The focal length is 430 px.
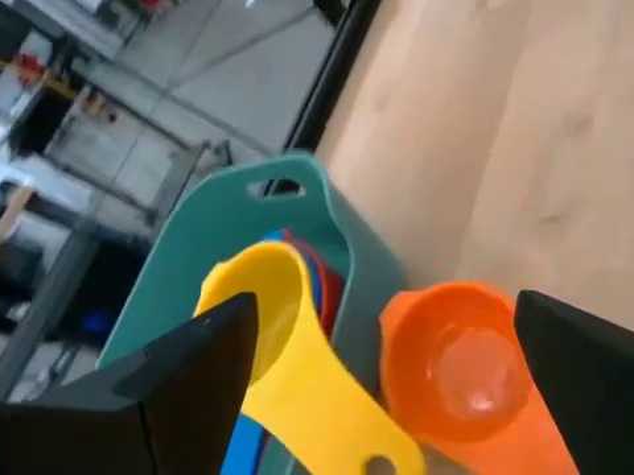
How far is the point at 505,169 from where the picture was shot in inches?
8.25

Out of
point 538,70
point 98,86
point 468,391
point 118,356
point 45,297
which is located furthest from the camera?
point 98,86

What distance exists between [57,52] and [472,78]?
255.4cm

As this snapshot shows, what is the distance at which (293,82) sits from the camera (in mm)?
2545

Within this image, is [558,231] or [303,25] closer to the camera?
[558,231]

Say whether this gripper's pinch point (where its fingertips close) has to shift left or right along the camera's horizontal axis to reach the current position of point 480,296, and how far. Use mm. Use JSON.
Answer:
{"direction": "right", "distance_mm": 43}

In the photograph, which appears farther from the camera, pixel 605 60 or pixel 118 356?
pixel 118 356

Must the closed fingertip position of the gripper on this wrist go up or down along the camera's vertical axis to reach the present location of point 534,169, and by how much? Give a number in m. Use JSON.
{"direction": "up", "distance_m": 0.053}

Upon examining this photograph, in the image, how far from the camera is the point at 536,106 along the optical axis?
0.696 feet

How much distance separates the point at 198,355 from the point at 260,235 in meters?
0.199

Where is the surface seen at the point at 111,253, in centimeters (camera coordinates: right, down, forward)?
(-96.0, 7.8, 208.9)

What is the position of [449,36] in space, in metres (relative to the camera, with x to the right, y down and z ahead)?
(0.093, -0.141, 0.293)

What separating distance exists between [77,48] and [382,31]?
7.781 feet

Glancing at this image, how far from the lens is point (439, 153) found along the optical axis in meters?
0.248

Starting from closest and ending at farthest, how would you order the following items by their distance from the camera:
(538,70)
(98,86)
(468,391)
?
(468,391) → (538,70) → (98,86)

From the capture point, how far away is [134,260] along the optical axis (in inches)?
85.06

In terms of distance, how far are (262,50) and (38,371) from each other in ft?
8.158

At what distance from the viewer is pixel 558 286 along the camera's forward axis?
0.540 ft

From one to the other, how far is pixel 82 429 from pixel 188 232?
0.236 metres

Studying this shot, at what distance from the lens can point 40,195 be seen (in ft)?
7.023

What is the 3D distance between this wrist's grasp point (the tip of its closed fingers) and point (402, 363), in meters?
0.070

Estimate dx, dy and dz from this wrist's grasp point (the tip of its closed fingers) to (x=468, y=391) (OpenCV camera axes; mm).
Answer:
(39, 39, 50)

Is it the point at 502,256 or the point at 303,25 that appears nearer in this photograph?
the point at 502,256

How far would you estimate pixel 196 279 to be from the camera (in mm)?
285

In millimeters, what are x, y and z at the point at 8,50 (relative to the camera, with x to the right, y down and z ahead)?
(-1444, -879, 2130)

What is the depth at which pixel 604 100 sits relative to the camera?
187mm

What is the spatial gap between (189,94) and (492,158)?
409.0 cm
